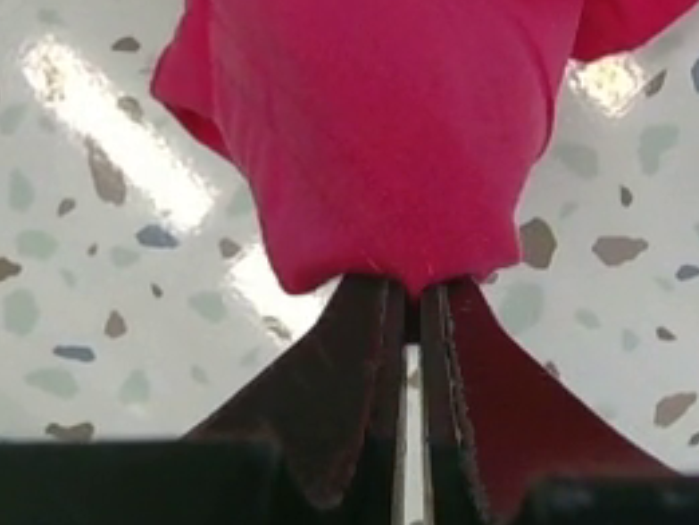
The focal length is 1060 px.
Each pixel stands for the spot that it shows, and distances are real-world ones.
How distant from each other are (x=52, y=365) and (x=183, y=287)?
6.2 cm

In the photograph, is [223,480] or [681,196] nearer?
[223,480]

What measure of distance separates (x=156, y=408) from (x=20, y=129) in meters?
0.124

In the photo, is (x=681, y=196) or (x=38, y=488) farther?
(x=681, y=196)

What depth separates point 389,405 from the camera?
94 millimetres

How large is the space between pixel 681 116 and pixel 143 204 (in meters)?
0.218

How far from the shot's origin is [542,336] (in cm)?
43.9

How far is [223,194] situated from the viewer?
1.389 ft

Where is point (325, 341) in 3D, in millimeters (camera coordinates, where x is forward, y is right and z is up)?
(106, -2, -8)

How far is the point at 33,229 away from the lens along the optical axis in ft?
1.391

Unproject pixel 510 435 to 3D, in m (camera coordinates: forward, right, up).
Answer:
(0.082, 0.012, -0.013)

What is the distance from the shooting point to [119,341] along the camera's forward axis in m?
0.437

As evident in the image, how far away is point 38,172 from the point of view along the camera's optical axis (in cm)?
41.8

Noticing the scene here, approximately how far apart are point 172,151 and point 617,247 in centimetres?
18.3

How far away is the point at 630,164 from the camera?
42.0 cm

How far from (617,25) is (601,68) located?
25mm

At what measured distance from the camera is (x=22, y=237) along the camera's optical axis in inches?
16.72

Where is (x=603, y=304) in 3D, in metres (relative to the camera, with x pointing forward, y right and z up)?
(0.436, 0.105, -0.017)

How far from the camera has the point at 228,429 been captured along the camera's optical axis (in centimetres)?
8.4
